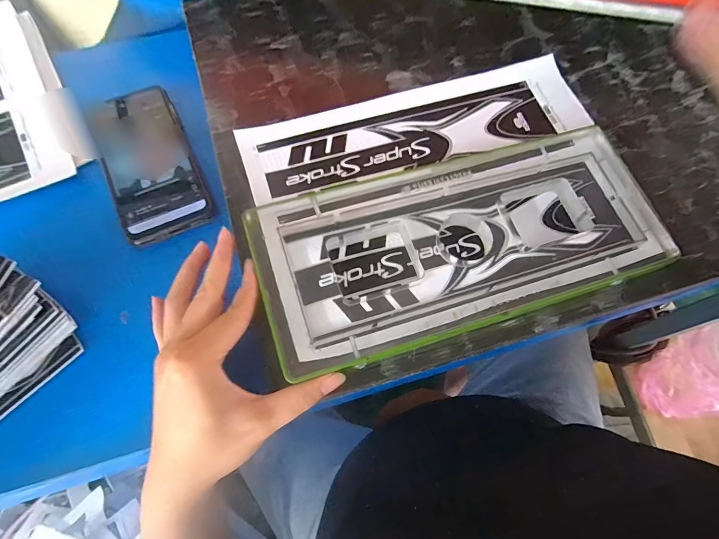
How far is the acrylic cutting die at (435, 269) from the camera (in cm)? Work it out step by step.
Opposite edges: (262, 298), (648, 199)
Real span across the view: about 31.6 cm
Span in the image = sqrt((648 - 262)^2 + (298 - 199)^2) = 398 px
Focal length: about 370 px
Distance = focal length * real span / span in the image = 370 * 31.6 / 398 = 29.4 cm
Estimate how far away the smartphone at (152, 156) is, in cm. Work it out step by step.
Opposite edges: (121, 96), (177, 234)
Real span across the view: about 13.7 cm
Span in the image = sqrt((177 - 121)^2 + (234 - 96)^2) = 149 px
Distance = focal length * real span / span in the image = 370 * 13.7 / 149 = 34.0 cm
